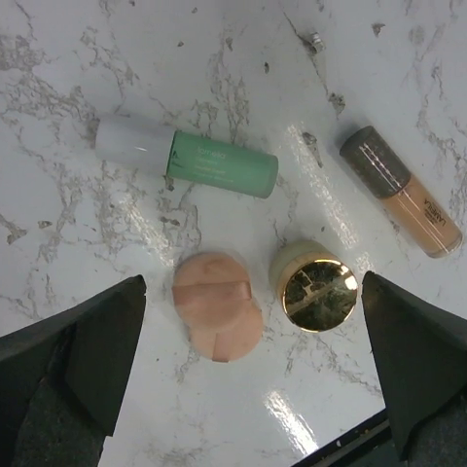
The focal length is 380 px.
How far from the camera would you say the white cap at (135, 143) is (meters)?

Roughly 0.240m.

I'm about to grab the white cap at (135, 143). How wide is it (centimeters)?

Roughly 4.6cm.

